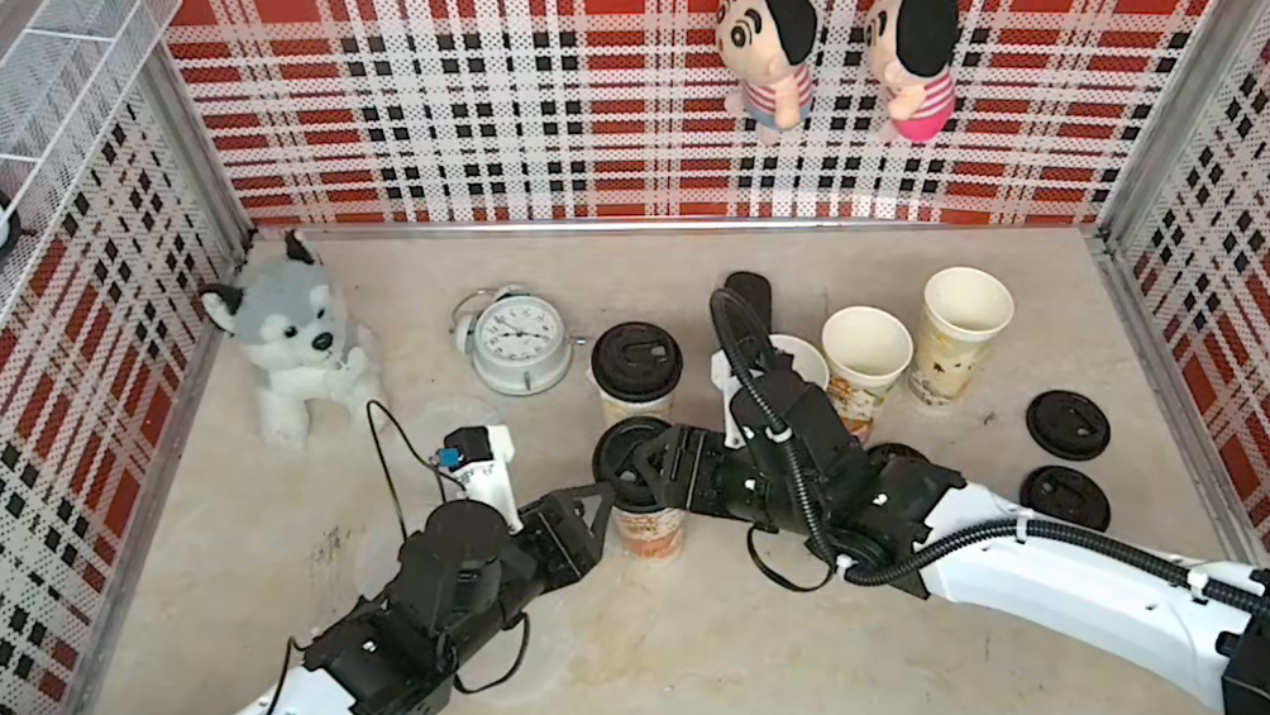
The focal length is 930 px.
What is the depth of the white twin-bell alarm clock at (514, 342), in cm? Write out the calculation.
Opposite edges: (514, 290), (514, 395)
Physical span ≈ 13.0 cm
Span in pixels = 395 - 290 = 105 px
Depth = focal length * physical span / span in pixels = 930 * 13.0 / 105 = 115.1 cm
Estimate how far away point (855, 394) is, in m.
0.907
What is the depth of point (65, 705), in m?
0.899
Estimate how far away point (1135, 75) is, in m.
1.105
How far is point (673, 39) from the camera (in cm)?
107.0
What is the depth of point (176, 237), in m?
1.142
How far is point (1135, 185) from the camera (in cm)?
119.2
